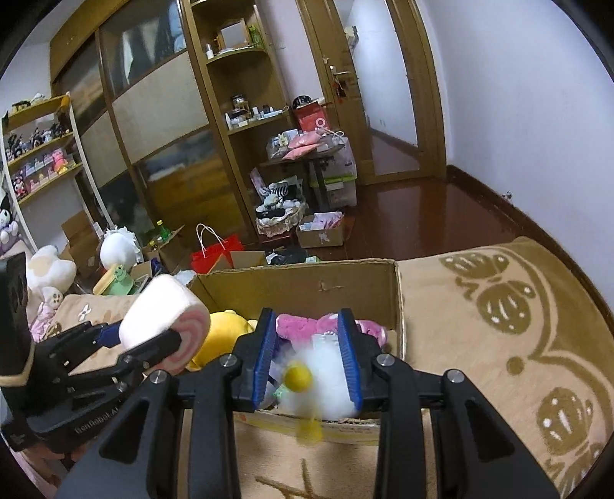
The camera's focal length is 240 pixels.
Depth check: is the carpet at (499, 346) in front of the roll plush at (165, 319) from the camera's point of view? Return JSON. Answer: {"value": false}
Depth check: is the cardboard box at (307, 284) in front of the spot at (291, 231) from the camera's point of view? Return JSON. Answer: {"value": true}
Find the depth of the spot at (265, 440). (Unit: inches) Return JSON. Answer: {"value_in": 7.4}
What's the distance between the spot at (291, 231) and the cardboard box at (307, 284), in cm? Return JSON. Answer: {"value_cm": 101.1}
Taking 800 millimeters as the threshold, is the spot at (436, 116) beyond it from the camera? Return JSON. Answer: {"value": true}
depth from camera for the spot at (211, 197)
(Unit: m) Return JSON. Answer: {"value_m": 1.339}
